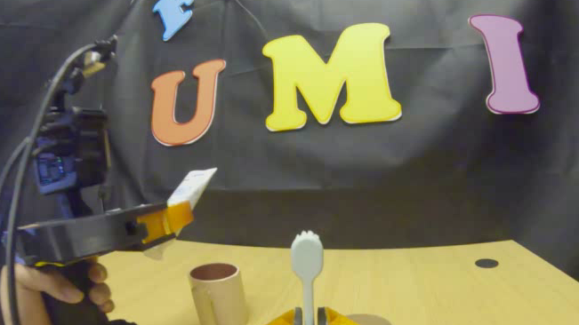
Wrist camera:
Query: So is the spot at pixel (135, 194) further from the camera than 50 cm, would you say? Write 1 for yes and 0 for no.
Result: 1
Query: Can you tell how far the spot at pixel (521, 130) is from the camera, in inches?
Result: 20.2
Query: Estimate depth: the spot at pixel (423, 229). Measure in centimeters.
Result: 62.7
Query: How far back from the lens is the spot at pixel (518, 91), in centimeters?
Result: 49.7
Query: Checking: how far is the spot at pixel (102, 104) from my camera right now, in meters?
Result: 1.041
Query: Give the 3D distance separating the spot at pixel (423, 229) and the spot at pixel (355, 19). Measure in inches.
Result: 26.8
